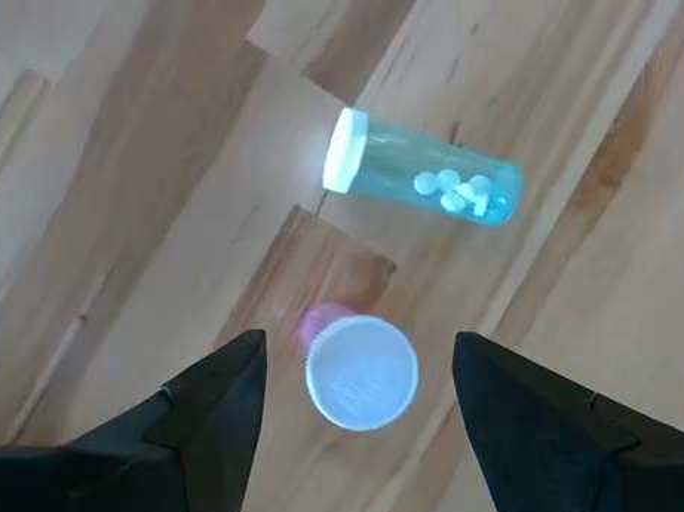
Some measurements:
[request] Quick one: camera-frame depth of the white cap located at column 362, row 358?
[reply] about 120 millimetres
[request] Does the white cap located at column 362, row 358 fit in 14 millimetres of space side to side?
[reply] no
